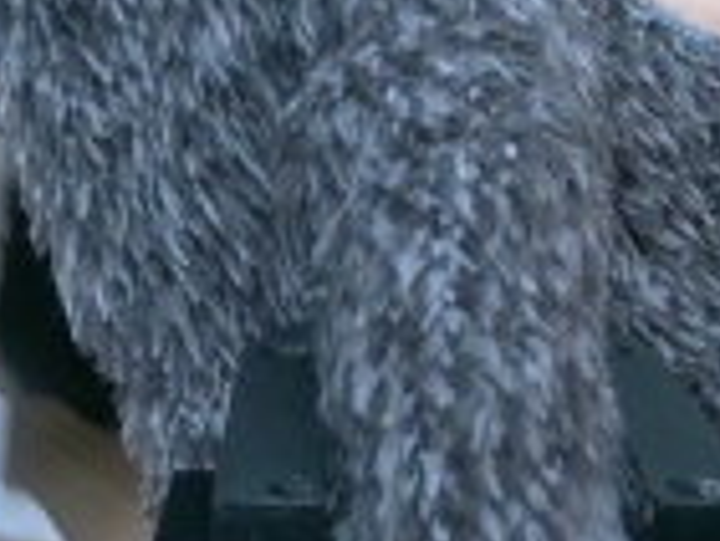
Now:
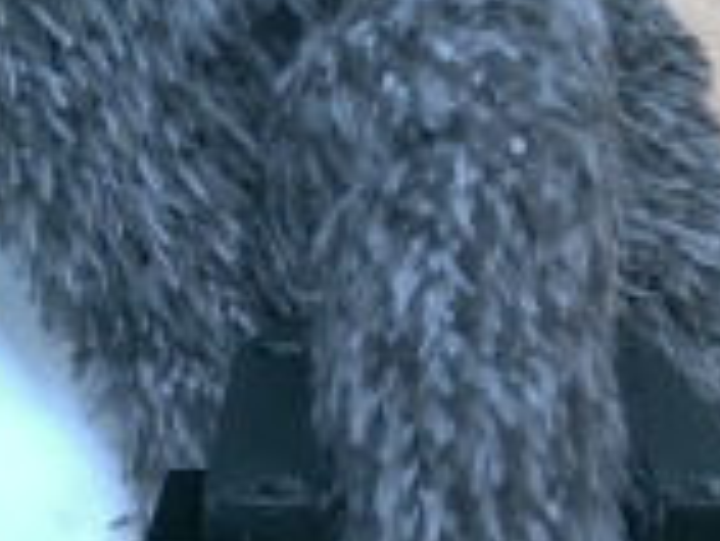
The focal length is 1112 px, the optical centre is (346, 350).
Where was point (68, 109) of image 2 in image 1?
moved
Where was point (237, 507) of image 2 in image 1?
on the gripper
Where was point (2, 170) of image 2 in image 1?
moved
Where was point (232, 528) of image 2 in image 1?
on the gripper
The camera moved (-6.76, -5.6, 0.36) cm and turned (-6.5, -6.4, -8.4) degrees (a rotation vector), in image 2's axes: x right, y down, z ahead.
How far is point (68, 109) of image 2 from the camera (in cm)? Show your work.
Same point in image 1: it moved, so can't triangulate
Depth ≈ 10.3 cm
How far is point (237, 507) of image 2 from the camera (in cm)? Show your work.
Same point in image 1: it moves with the camera, so can't triangulate
Depth ≈ 7.5 cm
